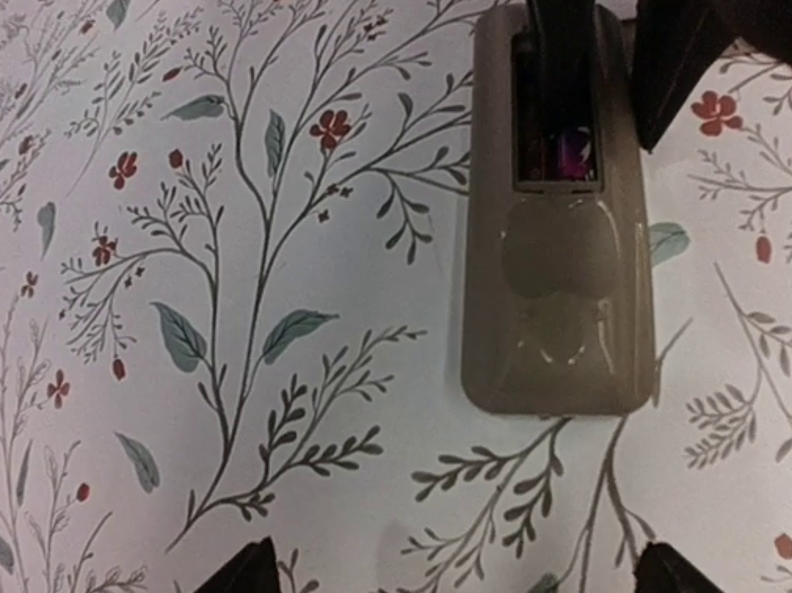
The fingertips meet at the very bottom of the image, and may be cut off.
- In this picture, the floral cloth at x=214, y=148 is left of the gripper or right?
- left
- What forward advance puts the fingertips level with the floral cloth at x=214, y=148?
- That'd be 0.127 m.
